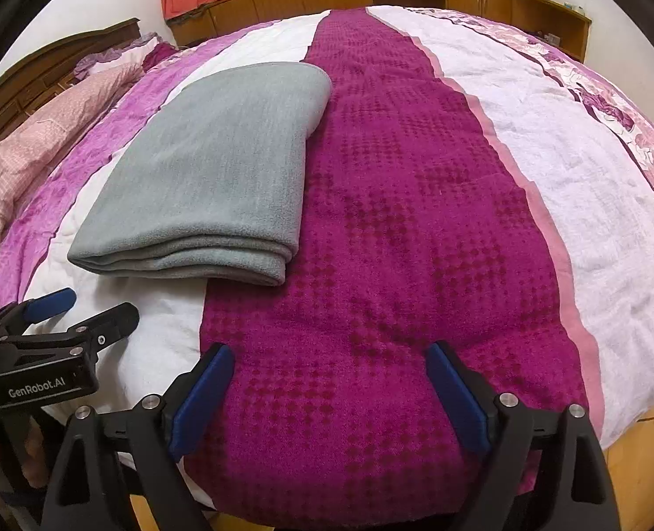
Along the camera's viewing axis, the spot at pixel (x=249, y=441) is 8.4 centimeters out.
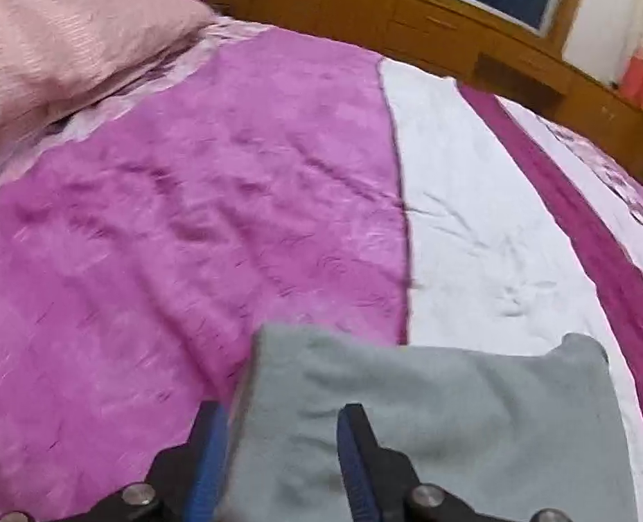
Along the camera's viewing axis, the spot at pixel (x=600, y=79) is 233.0 centimeters out.
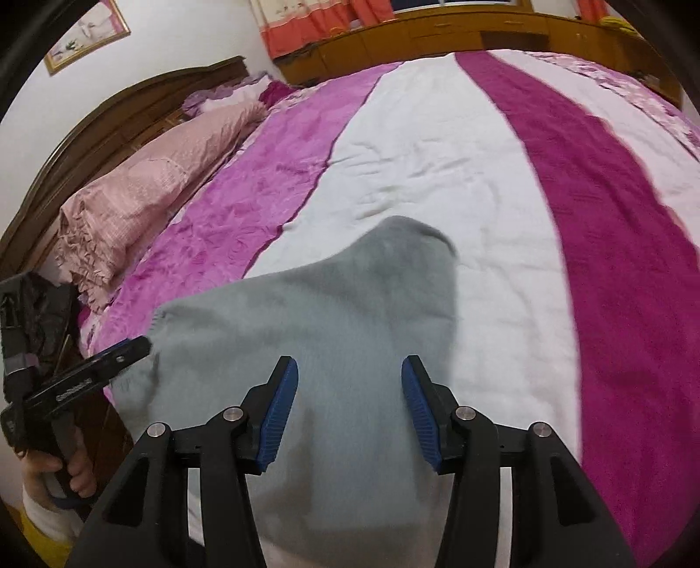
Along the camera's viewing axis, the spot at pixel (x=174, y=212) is 56.7 centimeters out.
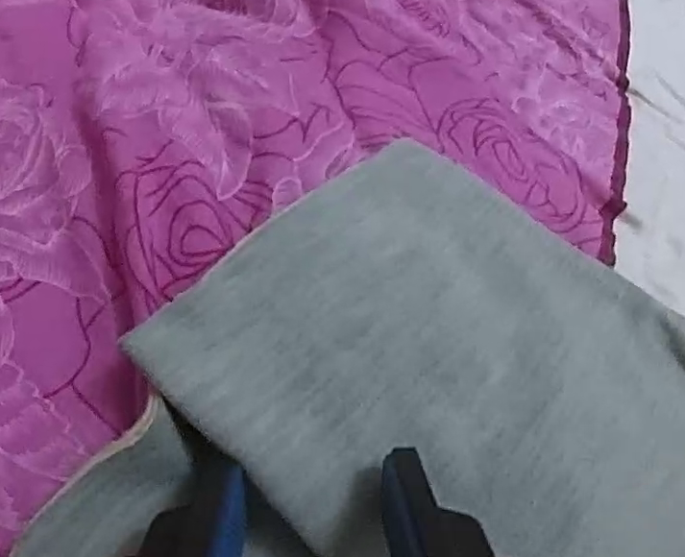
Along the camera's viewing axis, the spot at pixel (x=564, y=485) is 14.2 centimeters out.
